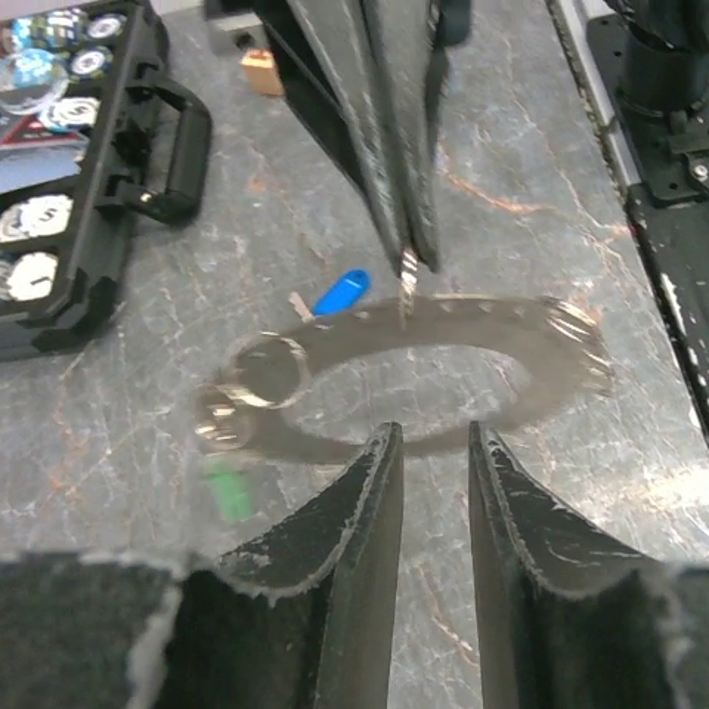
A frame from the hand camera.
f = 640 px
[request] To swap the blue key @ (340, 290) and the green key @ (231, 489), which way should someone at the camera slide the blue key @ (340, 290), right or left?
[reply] Left
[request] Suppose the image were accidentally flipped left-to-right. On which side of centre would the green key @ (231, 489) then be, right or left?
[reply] Right
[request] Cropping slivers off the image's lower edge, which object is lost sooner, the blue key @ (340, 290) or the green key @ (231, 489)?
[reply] The green key
